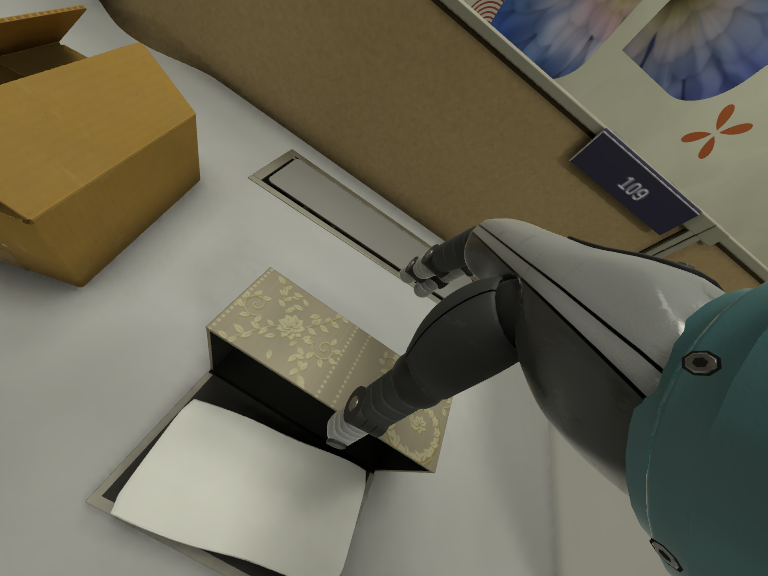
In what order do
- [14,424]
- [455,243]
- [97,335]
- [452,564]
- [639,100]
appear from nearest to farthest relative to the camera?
[455,243]
[14,424]
[97,335]
[452,564]
[639,100]

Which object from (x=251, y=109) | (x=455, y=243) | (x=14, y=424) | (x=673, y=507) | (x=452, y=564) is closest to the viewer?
(x=673, y=507)

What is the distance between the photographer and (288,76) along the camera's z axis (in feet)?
1.50

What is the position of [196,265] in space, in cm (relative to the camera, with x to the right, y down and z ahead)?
(-21.7, -2.6, 31.5)

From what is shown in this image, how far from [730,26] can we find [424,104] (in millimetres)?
2228

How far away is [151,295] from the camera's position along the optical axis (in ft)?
0.92

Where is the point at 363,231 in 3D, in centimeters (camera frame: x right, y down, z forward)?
(-3.5, -9.7, 46.6)

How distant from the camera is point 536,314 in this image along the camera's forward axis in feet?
0.21

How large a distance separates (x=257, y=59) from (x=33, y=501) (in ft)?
1.95

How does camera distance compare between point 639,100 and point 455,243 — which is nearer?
point 455,243

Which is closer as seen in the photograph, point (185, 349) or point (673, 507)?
point (673, 507)

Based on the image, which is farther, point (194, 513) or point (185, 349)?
point (185, 349)

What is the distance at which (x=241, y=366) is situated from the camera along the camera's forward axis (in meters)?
0.28

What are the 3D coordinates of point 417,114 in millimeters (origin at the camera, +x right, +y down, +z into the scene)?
(53, -276, 431)

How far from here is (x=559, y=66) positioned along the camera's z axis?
1.69m

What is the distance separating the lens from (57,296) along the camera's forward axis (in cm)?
24.6

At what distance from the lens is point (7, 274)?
0.24 m

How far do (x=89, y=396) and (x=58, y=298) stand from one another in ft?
0.32

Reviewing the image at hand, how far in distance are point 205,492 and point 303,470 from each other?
7.4cm

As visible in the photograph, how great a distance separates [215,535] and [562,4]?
2.48 metres

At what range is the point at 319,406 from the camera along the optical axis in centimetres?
29.7

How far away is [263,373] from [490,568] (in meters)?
0.33

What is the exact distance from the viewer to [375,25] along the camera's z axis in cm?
37.4
